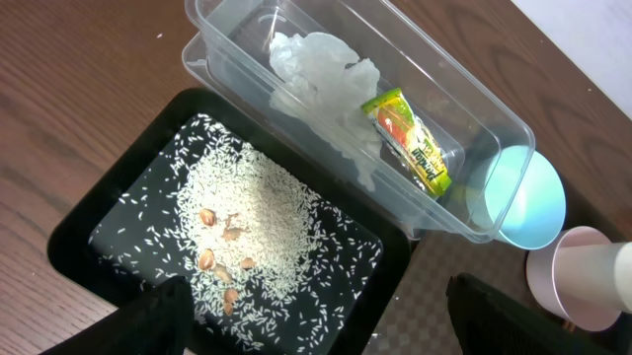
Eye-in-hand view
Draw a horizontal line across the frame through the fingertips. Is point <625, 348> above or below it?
In the frame, point <625, 348> is below the fingertips.
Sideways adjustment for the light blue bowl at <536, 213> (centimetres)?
The sideways correction needed to align the end effector with the light blue bowl at <536, 213> is 27.3cm right.
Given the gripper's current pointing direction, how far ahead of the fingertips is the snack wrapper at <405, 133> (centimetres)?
The forward distance from the fingertips along the gripper's axis to the snack wrapper at <405, 133> is 27.5cm.
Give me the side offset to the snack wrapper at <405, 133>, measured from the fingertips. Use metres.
Seen from the wrist camera, the snack wrapper at <405, 133> is offset from the fingertips by 0.097m right.
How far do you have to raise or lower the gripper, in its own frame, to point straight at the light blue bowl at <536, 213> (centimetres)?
The gripper's vertical error to the light blue bowl at <536, 213>, expressed in its own frame, is 14.2cm down.
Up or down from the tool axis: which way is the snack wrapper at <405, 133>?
In the gripper frame, pointing straight at the snack wrapper at <405, 133> requires the gripper to move down.
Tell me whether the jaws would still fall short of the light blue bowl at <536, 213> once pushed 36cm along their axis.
no
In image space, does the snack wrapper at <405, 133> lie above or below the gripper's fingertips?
The snack wrapper at <405, 133> appears above the gripper's fingertips in the shot.
